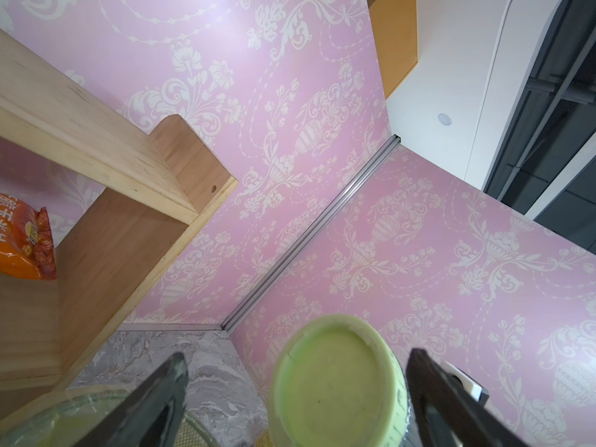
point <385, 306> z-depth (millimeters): 802
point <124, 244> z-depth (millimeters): 297
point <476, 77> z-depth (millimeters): 1849
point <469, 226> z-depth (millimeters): 773
